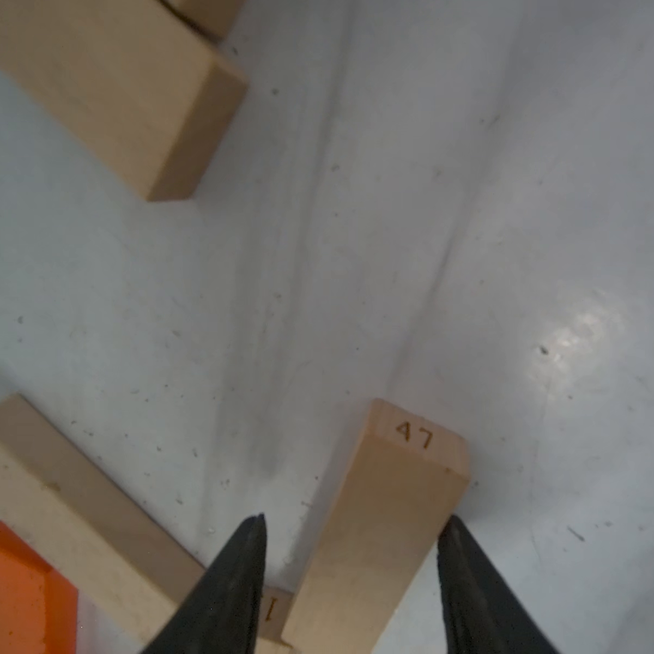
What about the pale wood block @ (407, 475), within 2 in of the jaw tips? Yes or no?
Yes
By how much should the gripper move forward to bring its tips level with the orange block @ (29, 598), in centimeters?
Roughly 1.4 cm
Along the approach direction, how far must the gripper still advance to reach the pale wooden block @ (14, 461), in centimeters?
Roughly 1.8 cm
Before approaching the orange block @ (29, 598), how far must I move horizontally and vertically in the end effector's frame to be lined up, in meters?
Left 0.118 m and down 0.054 m
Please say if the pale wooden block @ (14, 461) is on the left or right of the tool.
Left
